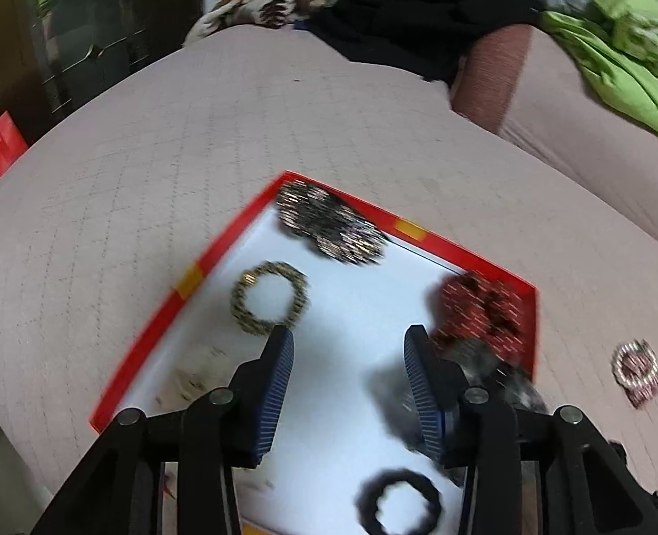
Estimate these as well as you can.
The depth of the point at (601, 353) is 0.26 m.
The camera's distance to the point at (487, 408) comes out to 0.07 m.
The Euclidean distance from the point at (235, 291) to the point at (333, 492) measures 0.16 m.
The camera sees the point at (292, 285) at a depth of 0.25 m.
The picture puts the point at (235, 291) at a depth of 0.23 m.
